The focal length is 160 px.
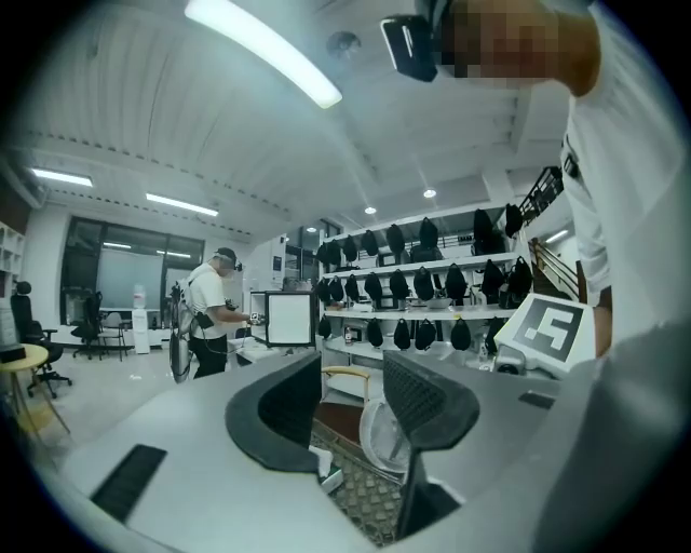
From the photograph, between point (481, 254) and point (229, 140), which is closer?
point (481, 254)

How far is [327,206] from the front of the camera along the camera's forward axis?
9.389ft

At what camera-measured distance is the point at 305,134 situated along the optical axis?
138.5 centimetres

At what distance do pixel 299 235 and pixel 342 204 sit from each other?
146.25 inches

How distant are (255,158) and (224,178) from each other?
70.6 centimetres

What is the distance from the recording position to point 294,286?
4.943 metres

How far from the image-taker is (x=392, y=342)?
5.293ft

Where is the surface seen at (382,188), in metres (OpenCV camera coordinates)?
(0.494, -1.259, 2.191)

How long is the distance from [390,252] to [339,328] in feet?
3.627

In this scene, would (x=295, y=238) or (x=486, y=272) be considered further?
(x=295, y=238)

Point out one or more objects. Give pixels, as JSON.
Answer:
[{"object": "lid", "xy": [377, 437]}, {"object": "person", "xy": [211, 313]}]

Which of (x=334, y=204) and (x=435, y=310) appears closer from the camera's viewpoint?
(x=435, y=310)

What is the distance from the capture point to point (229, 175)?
1.813 metres

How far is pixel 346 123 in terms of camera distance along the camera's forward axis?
129.0 cm

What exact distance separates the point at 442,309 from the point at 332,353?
169.0 centimetres

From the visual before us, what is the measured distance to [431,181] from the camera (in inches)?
72.98

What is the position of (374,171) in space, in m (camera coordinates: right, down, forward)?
(0.343, -1.410, 1.988)

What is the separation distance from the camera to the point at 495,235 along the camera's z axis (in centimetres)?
99.5
